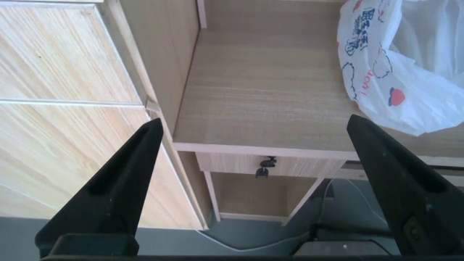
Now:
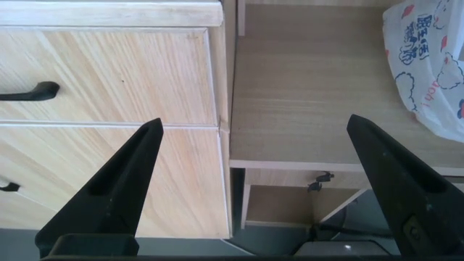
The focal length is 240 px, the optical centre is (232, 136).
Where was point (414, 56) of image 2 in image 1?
[356, 47]
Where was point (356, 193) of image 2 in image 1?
[315, 182]
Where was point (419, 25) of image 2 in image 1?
[363, 17]
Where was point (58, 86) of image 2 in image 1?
out of view
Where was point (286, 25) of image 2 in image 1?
[249, 18]
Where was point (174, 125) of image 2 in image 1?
[103, 103]
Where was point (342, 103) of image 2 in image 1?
[291, 92]
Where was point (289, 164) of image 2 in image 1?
[230, 147]
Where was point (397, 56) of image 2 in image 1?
[344, 48]
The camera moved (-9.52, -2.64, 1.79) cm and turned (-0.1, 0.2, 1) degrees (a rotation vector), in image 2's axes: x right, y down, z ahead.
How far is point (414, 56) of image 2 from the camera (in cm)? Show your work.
In image 1: (356, 47)
Lens distortion: small
With the camera's turn undone = (356, 47) rotated by (0.1, -0.2, -1) degrees = (353, 45)
Shift in x = 353 - 414 = -61 px
Pixels from centre = 353 - 232 = 121 px
Depth = (focal length * move right - pixels from centre * move ahead) / shift = (240 * (-9.52) - 121 * 1.79) / (-61) = (-2284.8 - 216.59) / (-61) = -2501.39 / (-61) = 41.0 cm
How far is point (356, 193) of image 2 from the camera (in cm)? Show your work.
In image 1: (315, 182)
Lens distortion: small
With the camera's turn undone = (315, 182) rotated by (0.1, -0.2, -1) degrees = (315, 180)
Shift in x = 315 - 356 = -41 px
Pixels from centre = 315 - 232 = 83 px
Depth = (focal length * move right - pixels from centre * move ahead) / shift = (240 * (-9.52) - 83 * 1.79) / (-41) = (-2284.8 - 148.57) / (-41) = -2433.37 / (-41) = 59.4 cm
